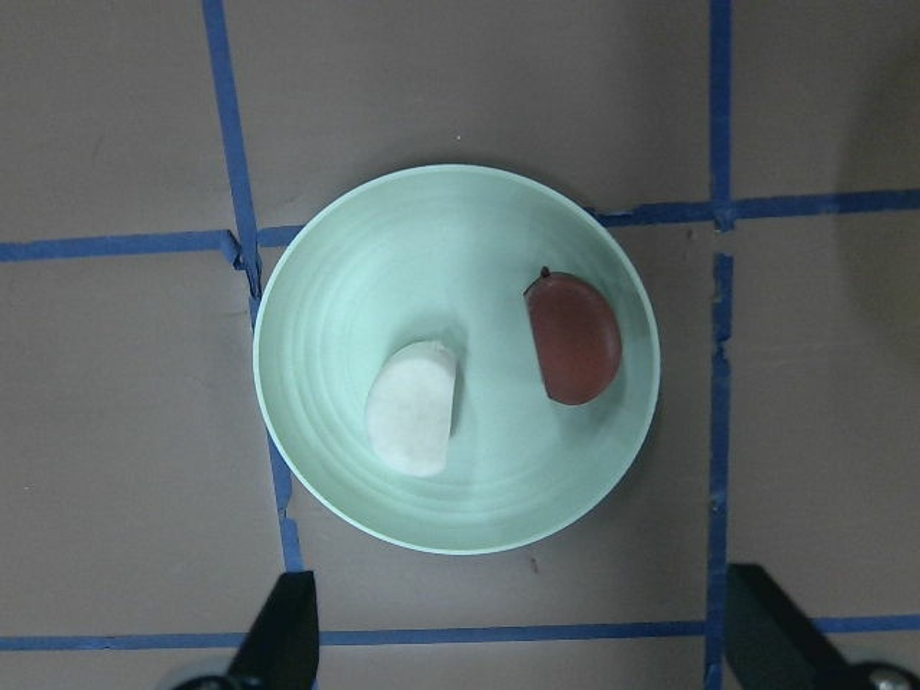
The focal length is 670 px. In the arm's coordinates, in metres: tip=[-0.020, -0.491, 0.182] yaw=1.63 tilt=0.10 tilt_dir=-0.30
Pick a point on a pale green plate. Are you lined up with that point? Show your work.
Pale green plate: pixel (429, 252)
Where the gripper would land: (502, 380)
Offset right in the image ≈ -0.036 m
Offset up in the image ≈ 0.068 m
Image right, in the arm's axes = (cos(yaw), sin(yaw)) = (cos(1.63), sin(1.63)) = (-0.059, 0.998)
Image up, in the arm's axes = (-sin(yaw), cos(yaw)) = (-0.998, -0.059)
Move = offset right · image right + offset up · image up = -0.036 · (-0.059, 0.998) + 0.068 · (-0.998, -0.059) = (-0.066, -0.040) m
Goal = tip + move = (-0.020, -0.491) + (-0.066, -0.040) = (-0.086, -0.531) m
Distance to move = √((-0.066)² + (-0.040)²) = 0.077 m
Lined up (within 0.02 m)? 0.077 ≥ 0.02, so no
